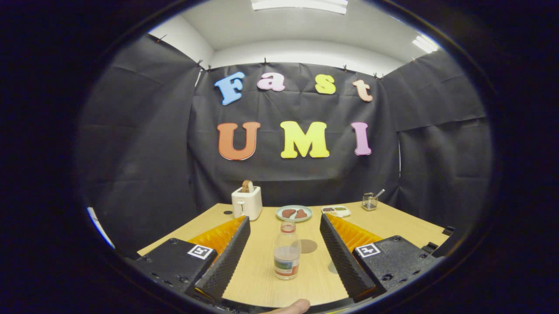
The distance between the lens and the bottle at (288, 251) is 238 millimeters.
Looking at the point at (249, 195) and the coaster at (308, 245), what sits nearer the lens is the coaster at (308, 245).
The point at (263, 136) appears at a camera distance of 971 millimeters.
